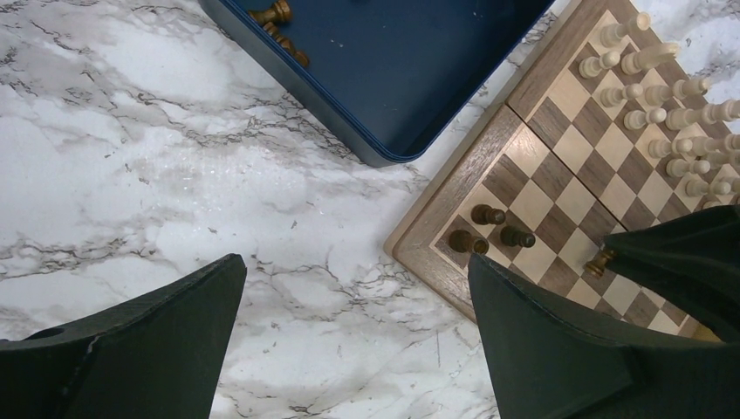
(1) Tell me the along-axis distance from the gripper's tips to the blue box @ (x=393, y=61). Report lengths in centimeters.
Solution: Approximately 18.9 cm.
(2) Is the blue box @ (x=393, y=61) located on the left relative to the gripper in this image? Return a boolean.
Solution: False
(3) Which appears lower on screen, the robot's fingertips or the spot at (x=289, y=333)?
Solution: The spot at (x=289, y=333).
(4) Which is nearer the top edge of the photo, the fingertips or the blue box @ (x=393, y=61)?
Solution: The blue box @ (x=393, y=61).
